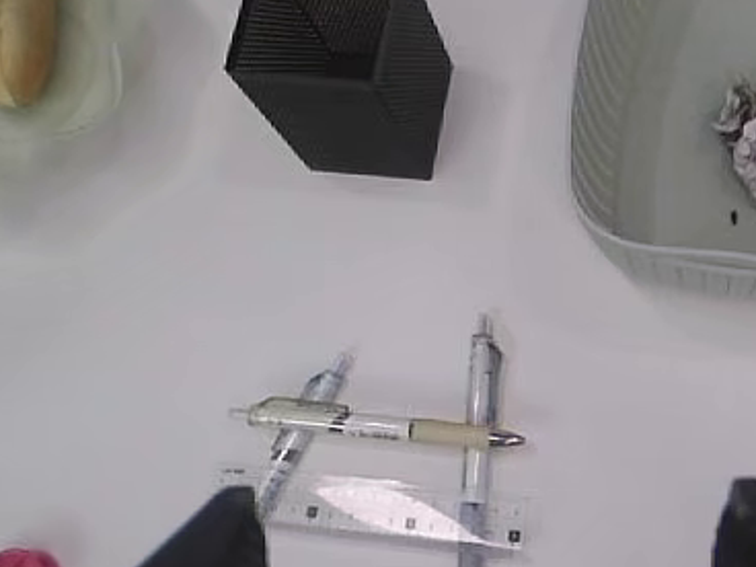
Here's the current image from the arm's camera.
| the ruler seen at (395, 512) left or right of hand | left |
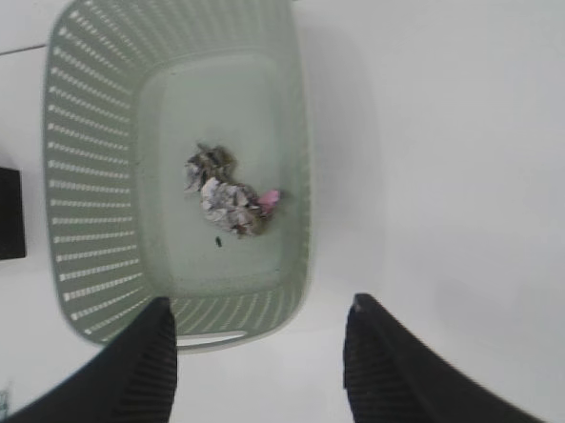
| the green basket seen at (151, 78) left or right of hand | left |
